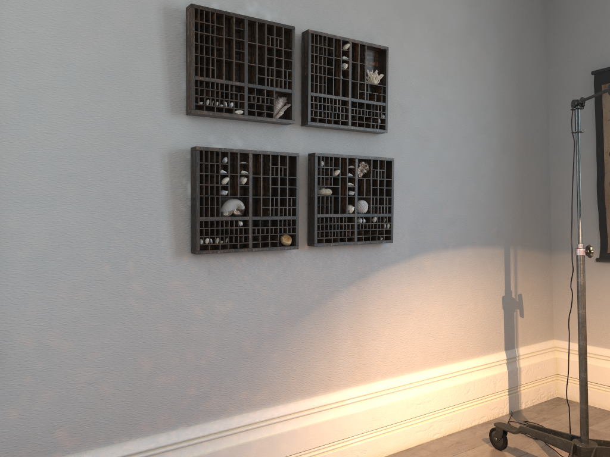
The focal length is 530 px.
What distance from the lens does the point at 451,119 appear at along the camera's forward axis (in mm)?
2909

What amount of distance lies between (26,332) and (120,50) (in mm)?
1045

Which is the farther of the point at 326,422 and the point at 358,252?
the point at 358,252

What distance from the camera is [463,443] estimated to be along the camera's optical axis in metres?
2.69

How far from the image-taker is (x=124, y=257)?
1932 mm

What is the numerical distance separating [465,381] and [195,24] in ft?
7.42

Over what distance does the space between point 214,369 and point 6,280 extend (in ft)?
2.73

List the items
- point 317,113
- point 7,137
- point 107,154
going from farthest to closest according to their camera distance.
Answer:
point 317,113 → point 107,154 → point 7,137

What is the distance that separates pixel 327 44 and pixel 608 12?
186 centimetres

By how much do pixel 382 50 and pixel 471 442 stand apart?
2020 mm

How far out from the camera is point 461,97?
2962 mm

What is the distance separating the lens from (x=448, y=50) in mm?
2905

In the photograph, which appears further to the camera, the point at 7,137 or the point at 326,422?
the point at 326,422

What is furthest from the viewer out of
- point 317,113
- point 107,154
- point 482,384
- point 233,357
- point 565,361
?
point 565,361

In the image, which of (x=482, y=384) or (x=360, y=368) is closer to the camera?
(x=360, y=368)

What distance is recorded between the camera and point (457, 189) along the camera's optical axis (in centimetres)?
293

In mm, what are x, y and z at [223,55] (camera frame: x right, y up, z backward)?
(-324, 671, -2088)

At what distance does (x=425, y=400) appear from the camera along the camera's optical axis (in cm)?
271

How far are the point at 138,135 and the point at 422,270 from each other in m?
1.58

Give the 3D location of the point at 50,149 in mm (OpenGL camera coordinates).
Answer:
(-867, 257, -1799)

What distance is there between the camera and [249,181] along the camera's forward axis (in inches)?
84.1

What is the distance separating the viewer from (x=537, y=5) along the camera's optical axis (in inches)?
133

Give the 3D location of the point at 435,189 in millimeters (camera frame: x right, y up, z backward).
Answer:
(698, 191, -2833)
